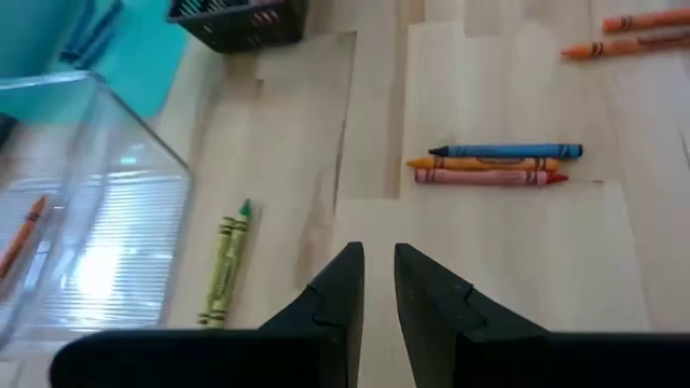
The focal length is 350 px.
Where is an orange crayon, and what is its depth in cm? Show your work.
Location: (432, 162)
Edges: (406, 163), (559, 164)
Size in the image = √((559 − 406)² + (164 − 163)²) = 153 px
True size ≈ 9.2 cm
Depth = focal length × true size ÷ size in the image = 350 × 9.2 ÷ 153 = 21.0 cm
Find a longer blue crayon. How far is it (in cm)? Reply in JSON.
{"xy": [564, 151], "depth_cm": 21.3}
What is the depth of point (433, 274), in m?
0.082
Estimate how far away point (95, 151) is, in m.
0.318
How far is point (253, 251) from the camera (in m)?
0.244
